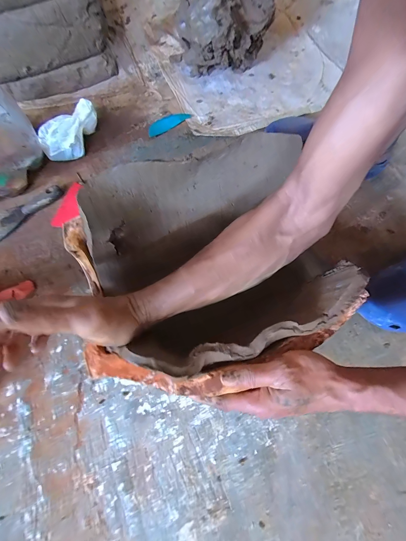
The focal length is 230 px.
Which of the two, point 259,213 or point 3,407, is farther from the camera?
point 3,407

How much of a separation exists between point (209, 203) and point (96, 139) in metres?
0.40

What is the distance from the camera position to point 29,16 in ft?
1.59

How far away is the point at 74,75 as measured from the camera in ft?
1.98

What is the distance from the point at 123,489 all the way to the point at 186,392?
0.743ft

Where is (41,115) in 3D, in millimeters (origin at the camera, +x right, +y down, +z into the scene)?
(-427, -413, 619)

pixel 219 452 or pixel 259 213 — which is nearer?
pixel 259 213

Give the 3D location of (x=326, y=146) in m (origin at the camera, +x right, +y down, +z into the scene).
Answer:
(0.113, -0.114, 0.213)

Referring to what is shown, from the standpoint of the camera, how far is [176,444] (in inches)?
13.77

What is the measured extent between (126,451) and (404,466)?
0.40m

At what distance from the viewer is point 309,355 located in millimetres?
237

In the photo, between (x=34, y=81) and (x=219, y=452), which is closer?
(x=219, y=452)

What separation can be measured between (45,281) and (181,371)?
0.36 metres

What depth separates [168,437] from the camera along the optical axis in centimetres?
35.3

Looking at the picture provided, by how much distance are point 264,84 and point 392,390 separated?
0.72 metres

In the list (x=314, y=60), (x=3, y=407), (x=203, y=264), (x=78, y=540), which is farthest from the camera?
(x=314, y=60)

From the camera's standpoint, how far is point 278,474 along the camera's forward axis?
1.099ft

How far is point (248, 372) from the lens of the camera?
0.784ft

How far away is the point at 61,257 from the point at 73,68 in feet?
1.65

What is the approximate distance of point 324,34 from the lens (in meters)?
0.69

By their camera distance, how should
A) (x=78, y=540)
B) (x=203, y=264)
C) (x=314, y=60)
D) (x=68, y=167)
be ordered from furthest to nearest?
(x=314, y=60) → (x=68, y=167) → (x=78, y=540) → (x=203, y=264)

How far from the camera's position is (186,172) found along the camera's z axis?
0.31 m

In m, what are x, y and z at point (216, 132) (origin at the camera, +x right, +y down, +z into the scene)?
(0.032, -0.332, 0.562)
